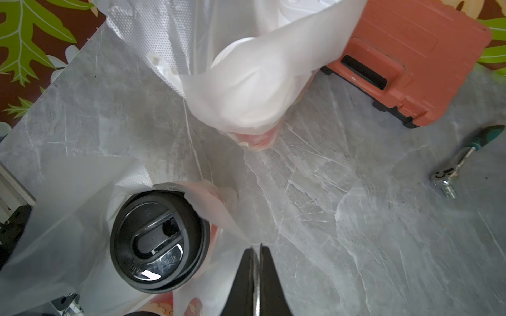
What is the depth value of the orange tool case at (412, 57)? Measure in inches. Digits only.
11.5
